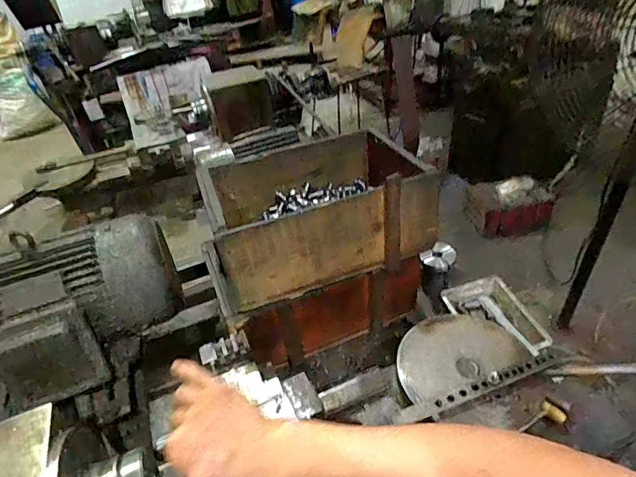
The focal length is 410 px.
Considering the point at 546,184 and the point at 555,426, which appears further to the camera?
the point at 546,184

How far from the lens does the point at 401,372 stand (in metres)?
0.573

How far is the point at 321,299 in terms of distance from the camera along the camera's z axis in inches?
28.31

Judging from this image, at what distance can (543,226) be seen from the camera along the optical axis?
198.9 cm

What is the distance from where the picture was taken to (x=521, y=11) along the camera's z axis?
6.216ft

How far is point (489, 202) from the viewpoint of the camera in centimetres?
219.6

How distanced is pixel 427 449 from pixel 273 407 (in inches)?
8.73

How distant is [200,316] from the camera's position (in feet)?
2.964

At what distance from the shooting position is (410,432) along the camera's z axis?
32.1 centimetres

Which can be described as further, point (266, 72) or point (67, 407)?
point (266, 72)

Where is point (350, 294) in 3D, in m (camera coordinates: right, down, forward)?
(0.058, 0.100, 0.734)

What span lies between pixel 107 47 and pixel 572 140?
2473 millimetres

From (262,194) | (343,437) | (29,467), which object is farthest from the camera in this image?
(262,194)

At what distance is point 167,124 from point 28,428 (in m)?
0.990

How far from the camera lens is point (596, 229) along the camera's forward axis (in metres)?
1.342

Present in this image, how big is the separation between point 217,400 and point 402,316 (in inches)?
20.39

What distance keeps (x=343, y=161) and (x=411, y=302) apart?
307 mm

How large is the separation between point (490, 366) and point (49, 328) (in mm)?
602

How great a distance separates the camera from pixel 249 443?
0.321 meters

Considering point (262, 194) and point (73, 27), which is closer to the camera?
point (262, 194)

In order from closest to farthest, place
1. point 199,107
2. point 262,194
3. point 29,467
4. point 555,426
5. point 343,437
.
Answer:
point 343,437, point 29,467, point 555,426, point 262,194, point 199,107

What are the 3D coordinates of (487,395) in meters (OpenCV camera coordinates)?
(0.220, 0.204, 0.533)

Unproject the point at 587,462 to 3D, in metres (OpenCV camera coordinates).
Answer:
(0.189, 0.157, 0.289)
